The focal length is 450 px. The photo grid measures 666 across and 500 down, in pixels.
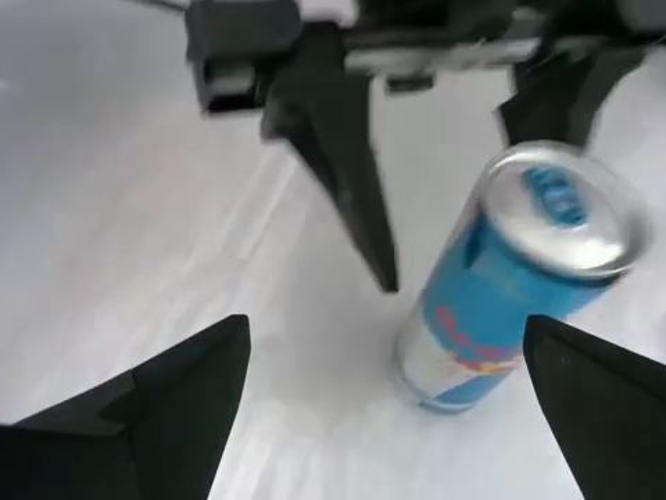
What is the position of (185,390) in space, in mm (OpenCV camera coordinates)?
(-24, 23, 73)

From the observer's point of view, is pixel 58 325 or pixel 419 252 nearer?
pixel 58 325

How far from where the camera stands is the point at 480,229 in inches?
5.54

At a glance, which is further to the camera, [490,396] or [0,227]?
[0,227]

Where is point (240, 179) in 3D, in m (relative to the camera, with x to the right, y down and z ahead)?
(-0.063, -0.048, 0.307)

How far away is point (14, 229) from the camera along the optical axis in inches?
10.43

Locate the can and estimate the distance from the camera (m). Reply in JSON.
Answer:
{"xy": [504, 278], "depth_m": 0.138}

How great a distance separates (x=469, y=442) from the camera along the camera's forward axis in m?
0.224

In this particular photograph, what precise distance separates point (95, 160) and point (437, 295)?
0.824ft

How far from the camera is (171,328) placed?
241mm

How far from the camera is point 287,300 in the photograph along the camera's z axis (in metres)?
0.259

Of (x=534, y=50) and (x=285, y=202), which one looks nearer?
(x=534, y=50)

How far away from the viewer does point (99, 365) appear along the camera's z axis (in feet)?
0.740

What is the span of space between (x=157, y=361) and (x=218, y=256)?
7.71 inches

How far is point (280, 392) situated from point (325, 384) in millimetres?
23

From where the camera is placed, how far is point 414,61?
0.513ft

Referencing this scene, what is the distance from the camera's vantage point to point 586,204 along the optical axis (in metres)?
0.139

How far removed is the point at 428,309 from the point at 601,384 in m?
0.103
